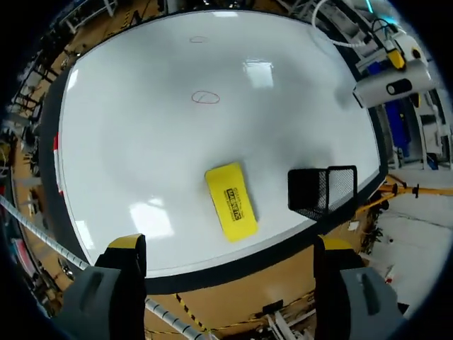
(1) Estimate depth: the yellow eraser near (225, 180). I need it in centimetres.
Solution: I'd say 20 cm.
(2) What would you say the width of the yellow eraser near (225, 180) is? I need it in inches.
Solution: Approximately 2 in.
